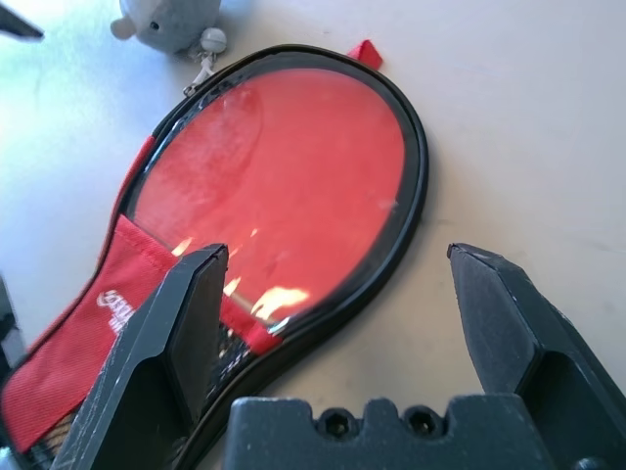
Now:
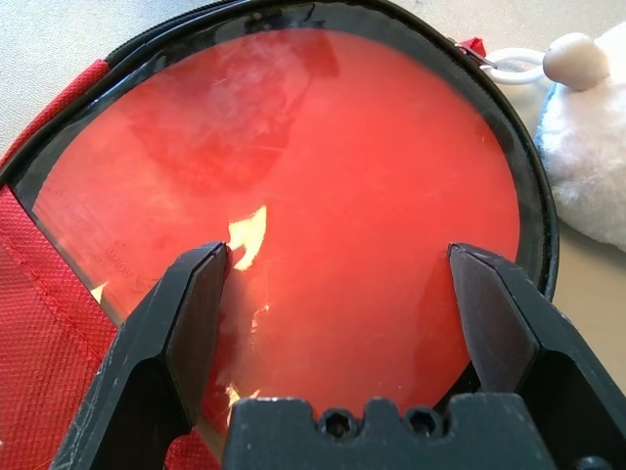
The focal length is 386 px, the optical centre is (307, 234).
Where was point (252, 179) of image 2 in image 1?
[243, 180]
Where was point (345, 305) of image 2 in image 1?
[302, 227]
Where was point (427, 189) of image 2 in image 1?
[338, 154]
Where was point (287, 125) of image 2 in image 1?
[256, 148]
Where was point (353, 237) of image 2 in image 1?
[300, 192]
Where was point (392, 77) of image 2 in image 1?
[310, 102]
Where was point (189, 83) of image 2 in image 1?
[202, 144]
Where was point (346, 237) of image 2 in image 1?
[297, 193]
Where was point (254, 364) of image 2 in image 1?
[260, 268]
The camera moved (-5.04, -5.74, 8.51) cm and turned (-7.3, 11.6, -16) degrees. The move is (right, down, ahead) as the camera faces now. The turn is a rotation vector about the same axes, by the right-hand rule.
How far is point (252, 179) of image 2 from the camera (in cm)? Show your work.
Match in image 1: (243, 180)
Lens distortion: small
With the camera's turn undone = (243, 180) rotated by (7.3, -11.6, 16) degrees = (183, 96)
Shift in y = 96 − 179 = -83 px
Pixels from centre = 96 − 234 = -138 px
Depth = (focal length × move down − pixels from centre × move ahead) / shift = (386 × (-5.74) − (-138) × 8.51) / (-83) = (-2215.64 − (-1174.38)) / (-83) = -1041.26 / (-83) = 12.5 cm
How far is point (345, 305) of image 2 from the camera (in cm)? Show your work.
Match in image 1: (302, 227)
Lens distortion: small
With the camera's turn undone = (302, 227) rotated by (7.3, -11.6, 16) degrees = (232, 165)
Shift in y = 165 − 305 = -140 px
Pixels from centre = 165 − 234 = -69 px
Depth = (focal length × move down − pixels from centre × move ahead) / shift = (386 × (-5.74) − (-69) × 8.51) / (-140) = (-2215.64 − (-587.19)) / (-140) = -1628.45 / (-140) = 11.6 cm
